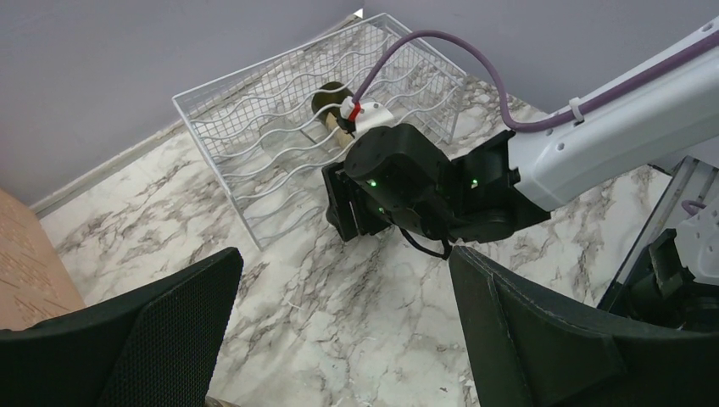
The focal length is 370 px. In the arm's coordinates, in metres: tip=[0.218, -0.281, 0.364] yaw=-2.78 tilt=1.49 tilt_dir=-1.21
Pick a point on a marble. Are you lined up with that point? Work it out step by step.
Marble: pixel (342, 335)
Where the gripper would land if lowered vertically: (356, 395)
Error right in the image ≈ -0.016 m
Error up in the image ≈ 0.070 m
Image right, in the arm's axes = (cos(yaw), sin(yaw)) = (cos(-2.78), sin(-2.78)) = (-0.935, -0.354)
Image up, in the arm's axes = (-sin(yaw), cos(yaw)) = (0.354, -0.935)
Move = error right · image right + error up · image up = -0.016 · (-0.935, -0.354) + 0.070 · (0.354, -0.935) = (0.040, -0.060) m
Goal = tip + move = (0.218, -0.281) + (0.040, -0.060) = (0.258, -0.341) m
Length of the move = √(0.040² + (-0.060)²) = 0.072 m
Lined up (within 0.02 m)? 0.072 ≥ 0.02, so no
